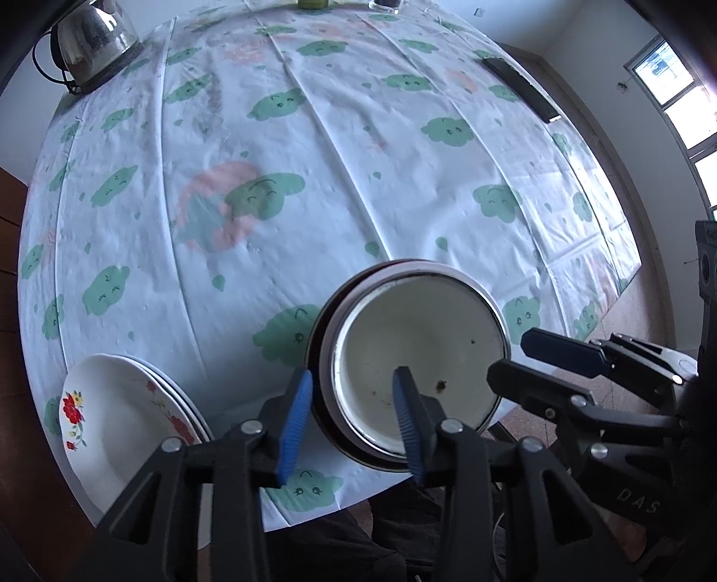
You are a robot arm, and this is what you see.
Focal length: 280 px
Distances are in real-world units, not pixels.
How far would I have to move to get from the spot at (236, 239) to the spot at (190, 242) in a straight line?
44 mm

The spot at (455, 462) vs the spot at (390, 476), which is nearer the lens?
the spot at (455, 462)

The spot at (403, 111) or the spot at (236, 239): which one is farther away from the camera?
the spot at (403, 111)

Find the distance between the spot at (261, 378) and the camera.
194 mm

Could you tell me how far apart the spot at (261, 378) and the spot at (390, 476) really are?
133 mm

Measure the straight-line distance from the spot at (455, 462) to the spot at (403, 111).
315 mm

